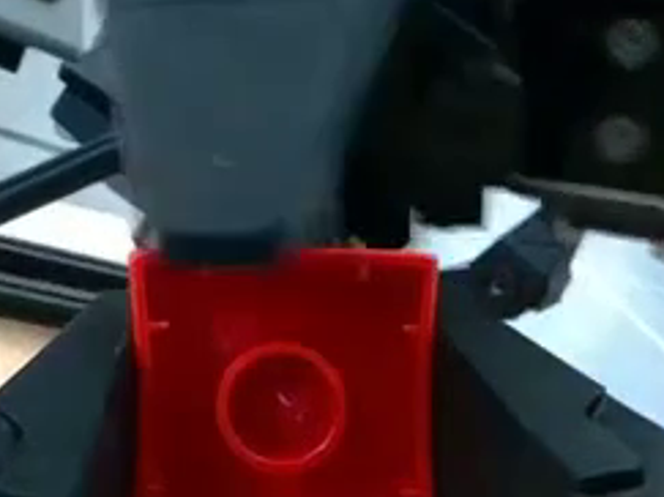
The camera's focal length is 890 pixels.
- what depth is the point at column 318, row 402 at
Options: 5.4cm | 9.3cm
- 9.3cm
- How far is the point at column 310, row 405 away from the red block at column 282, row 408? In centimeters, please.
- 0.3cm.
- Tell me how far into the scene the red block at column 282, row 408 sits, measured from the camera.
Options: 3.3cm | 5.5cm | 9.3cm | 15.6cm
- 9.3cm
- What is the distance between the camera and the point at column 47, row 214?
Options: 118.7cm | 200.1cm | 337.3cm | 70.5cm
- 70.5cm
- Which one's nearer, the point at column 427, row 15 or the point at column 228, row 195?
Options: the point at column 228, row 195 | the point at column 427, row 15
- the point at column 228, row 195
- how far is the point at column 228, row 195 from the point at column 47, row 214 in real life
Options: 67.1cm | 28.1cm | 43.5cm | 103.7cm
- 67.1cm
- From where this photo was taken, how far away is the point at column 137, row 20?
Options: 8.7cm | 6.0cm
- 8.7cm
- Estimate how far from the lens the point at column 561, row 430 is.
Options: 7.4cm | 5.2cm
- 7.4cm
